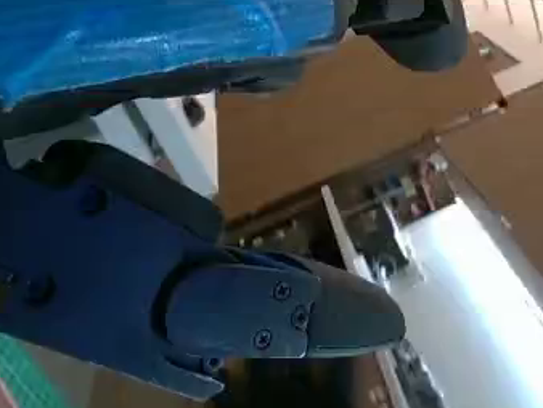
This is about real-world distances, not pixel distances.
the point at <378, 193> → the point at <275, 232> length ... 0.85m
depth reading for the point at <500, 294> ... 2.73m
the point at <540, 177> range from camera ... 2.82m
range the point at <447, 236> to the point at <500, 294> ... 0.56m
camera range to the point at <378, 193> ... 3.96m
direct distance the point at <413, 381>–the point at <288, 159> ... 1.91m
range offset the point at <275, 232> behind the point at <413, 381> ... 0.95m
